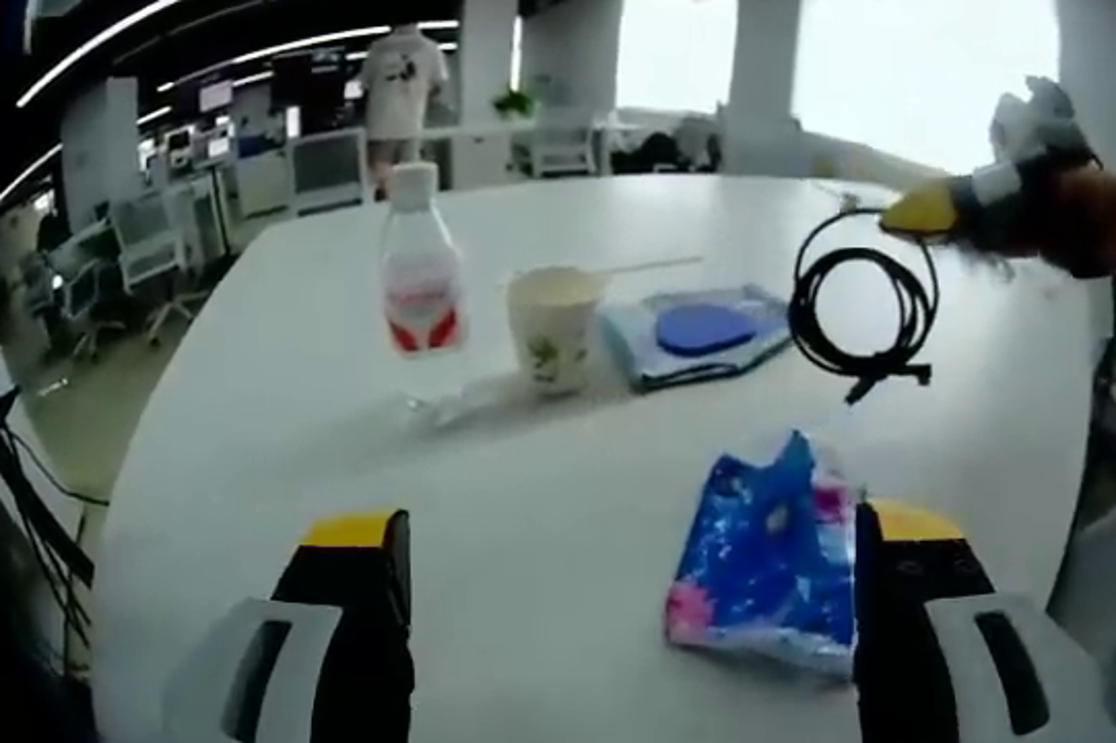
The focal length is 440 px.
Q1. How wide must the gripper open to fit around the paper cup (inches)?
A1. I'd put it at 2.5 inches.

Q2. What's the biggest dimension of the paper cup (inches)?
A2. 3.9 inches end to end.

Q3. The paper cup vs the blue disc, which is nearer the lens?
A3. It looks like the paper cup is nearer.

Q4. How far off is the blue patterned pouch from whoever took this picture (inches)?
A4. Looks like 7.9 inches.

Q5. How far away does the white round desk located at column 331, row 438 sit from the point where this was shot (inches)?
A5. The white round desk sits about 10.4 inches away.

